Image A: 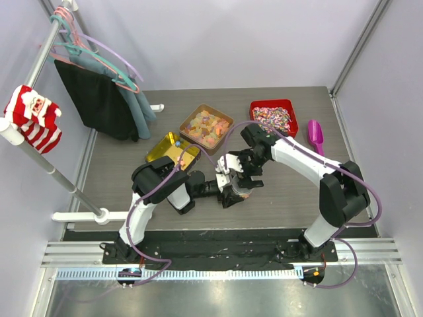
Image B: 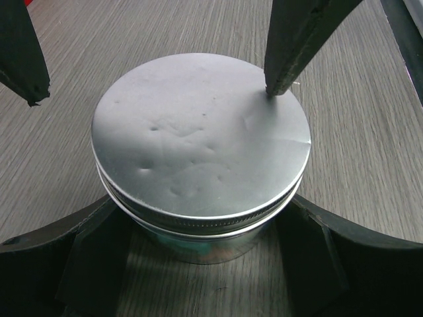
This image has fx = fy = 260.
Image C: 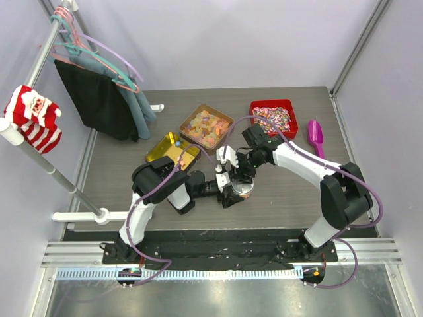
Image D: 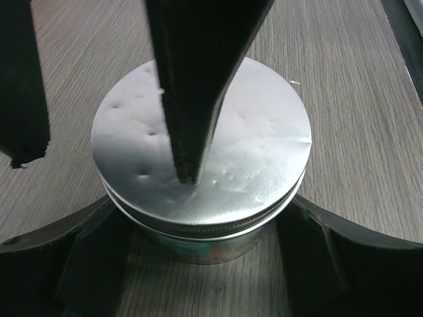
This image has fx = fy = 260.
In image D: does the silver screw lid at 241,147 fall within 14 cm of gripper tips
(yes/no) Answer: Yes.
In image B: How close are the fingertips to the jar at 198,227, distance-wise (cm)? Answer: 7 cm.
